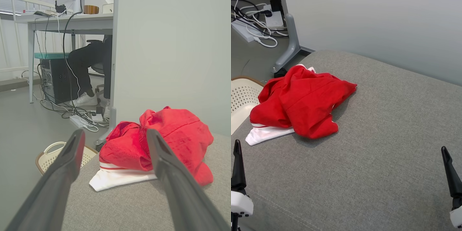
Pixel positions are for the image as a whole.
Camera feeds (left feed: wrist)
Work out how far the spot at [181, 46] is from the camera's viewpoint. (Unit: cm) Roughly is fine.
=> It's 73 centimeters away.
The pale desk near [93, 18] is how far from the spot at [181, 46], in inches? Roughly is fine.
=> About 21 inches, straight-line.
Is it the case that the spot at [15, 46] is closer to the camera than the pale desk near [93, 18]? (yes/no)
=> No
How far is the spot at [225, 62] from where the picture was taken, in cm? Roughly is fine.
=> I'd say 66 centimeters.
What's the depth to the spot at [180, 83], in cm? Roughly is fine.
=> I'd estimate 78 centimeters.
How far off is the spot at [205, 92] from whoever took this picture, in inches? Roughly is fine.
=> Around 29 inches.
